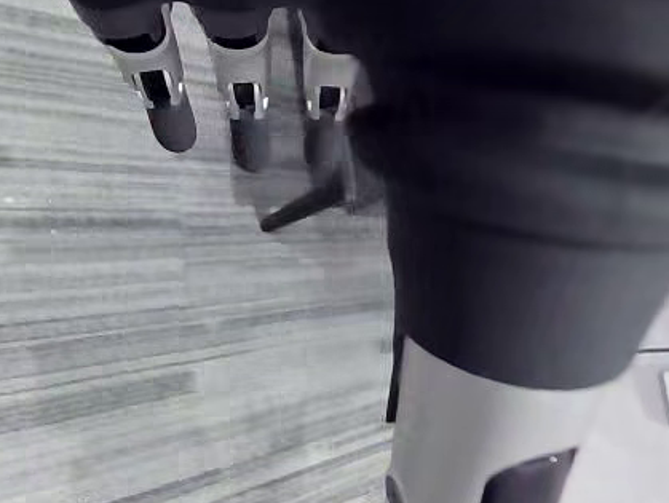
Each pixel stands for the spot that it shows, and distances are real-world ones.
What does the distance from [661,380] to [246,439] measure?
0.62 metres

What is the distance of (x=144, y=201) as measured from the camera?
0.63 meters

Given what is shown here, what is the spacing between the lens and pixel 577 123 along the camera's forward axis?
0.05 m

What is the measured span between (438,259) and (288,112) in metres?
0.78

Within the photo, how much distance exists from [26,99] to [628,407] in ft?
3.12

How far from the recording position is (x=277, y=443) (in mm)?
694

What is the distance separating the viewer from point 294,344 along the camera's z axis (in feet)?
2.40

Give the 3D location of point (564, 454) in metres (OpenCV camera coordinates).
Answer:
(0.032, 0.029, 0.069)

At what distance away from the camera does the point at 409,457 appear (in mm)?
69

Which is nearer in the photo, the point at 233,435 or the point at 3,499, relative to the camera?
the point at 3,499

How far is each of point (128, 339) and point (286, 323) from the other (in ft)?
0.73

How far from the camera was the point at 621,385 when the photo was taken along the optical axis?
2.536 ft

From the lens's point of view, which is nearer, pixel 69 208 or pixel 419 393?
pixel 419 393

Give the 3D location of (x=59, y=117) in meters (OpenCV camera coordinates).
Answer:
(-0.332, -0.162, 0.583)

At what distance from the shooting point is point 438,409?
0.06 m

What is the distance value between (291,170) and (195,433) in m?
0.41

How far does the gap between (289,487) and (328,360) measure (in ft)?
0.60

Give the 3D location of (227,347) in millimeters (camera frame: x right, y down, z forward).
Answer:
(-147, 131, 671)

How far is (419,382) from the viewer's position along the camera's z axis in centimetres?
6.4

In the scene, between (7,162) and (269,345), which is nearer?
(7,162)

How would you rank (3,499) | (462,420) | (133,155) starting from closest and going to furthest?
(462,420)
(3,499)
(133,155)

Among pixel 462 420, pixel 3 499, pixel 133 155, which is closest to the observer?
pixel 462 420

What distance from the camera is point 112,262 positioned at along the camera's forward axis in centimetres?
59.9
